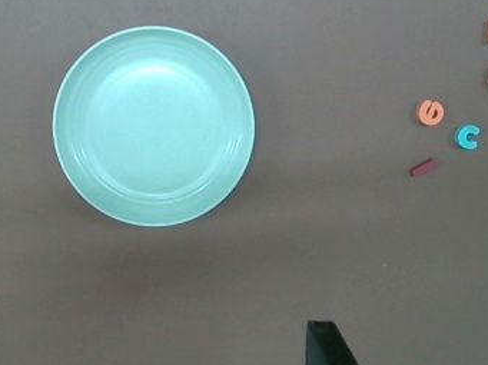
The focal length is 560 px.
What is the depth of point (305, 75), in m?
0.565
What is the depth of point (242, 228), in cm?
58.1
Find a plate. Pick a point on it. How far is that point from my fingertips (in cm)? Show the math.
Where the fingertips would meet: pixel (144, 333), depth ≈ 16.4 cm
Plate: pixel (153, 113), depth ≈ 55.9 cm
Ahead = object depth - fingertip depth = 55.9 - 16.4 = 39.5 cm
Right of the fingertips ≈ -1.5 cm
Down from the fingertips ≈ -7.2 cm
Distance = √(ahead² + right² + down²) = √(39.5² + (-1.5)² + (-7.2)²) = 40.2 cm
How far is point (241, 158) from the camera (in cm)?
55.0
